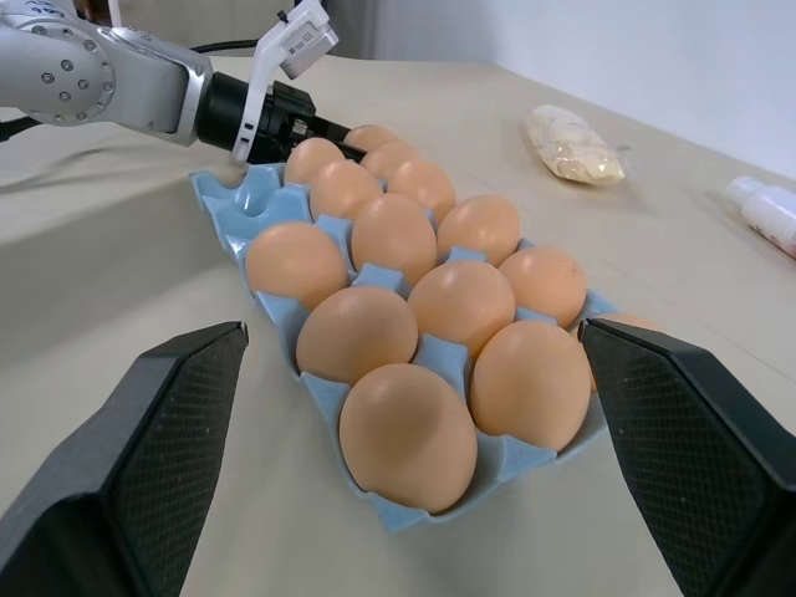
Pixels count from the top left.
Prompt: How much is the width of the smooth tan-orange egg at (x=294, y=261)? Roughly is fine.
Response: ~0.04 m.

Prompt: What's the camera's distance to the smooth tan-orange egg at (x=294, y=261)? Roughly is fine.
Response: ~0.20 m.

